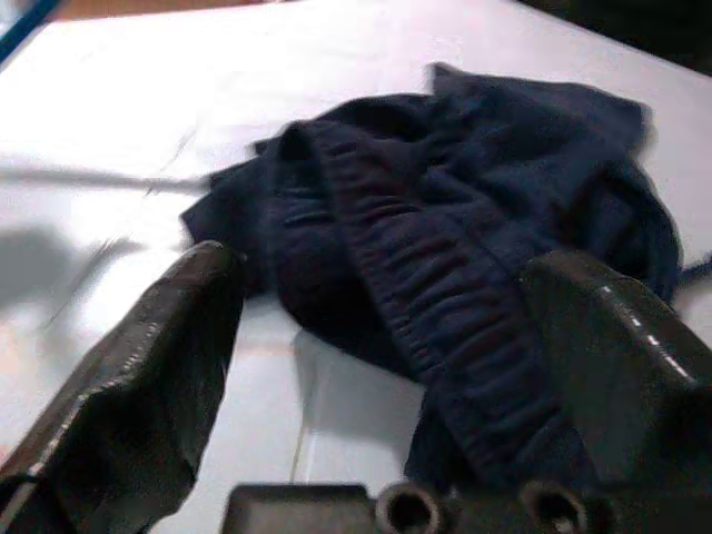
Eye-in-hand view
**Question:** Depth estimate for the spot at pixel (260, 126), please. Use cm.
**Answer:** I'd say 31.0 centimetres.

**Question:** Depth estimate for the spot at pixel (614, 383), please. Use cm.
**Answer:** I'd say 7.1 centimetres.

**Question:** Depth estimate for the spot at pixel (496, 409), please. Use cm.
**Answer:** I'd say 12.2 centimetres.

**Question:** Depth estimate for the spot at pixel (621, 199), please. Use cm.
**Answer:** I'd say 17.2 centimetres.

